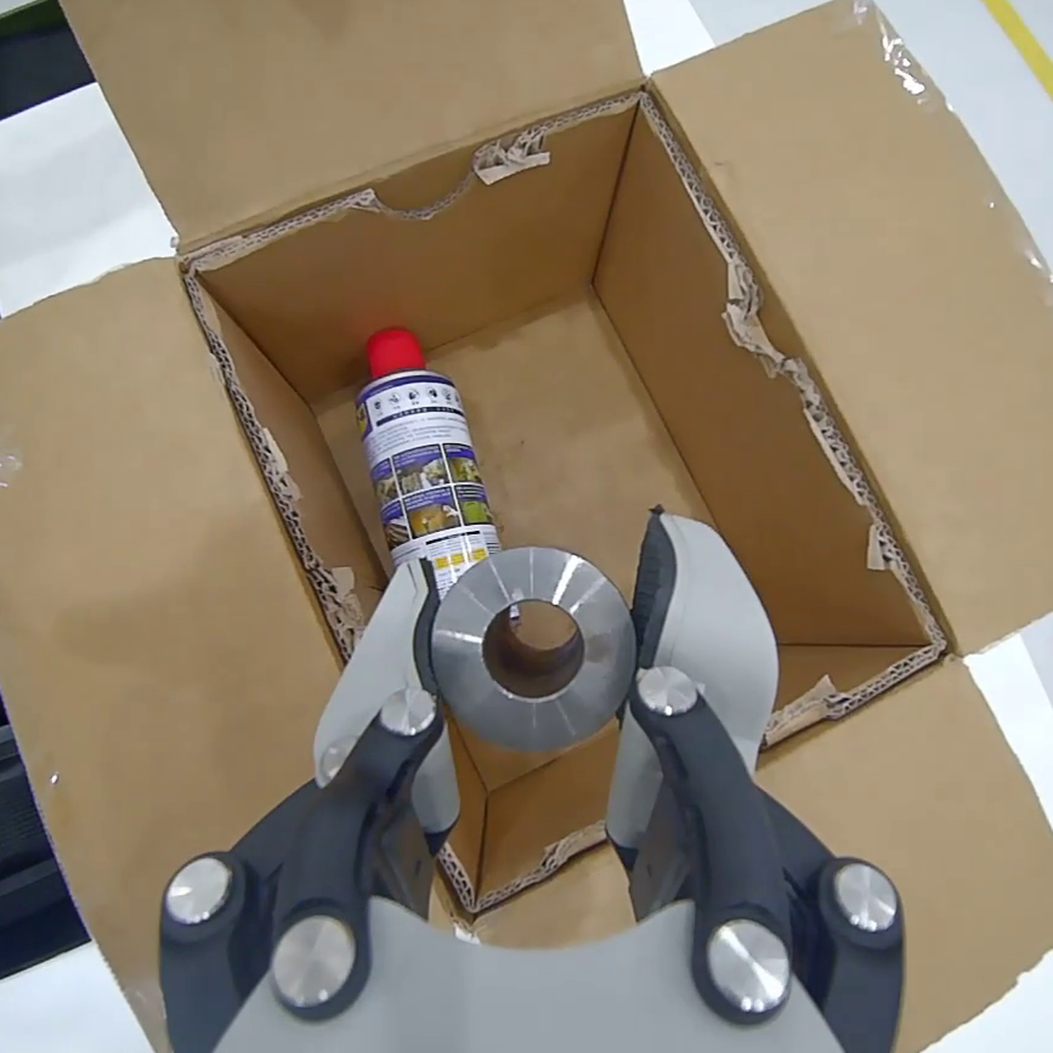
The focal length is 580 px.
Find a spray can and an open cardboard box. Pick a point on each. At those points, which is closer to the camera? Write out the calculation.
Spray can: pixel (426, 454), depth ≈ 32.7 cm
Open cardboard box: pixel (771, 247), depth ≈ 25.3 cm
Comparison: 25.3 < 32.7
Closer to the camera: open cardboard box
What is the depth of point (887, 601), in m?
0.26
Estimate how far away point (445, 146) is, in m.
0.25
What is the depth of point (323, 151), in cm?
24.0
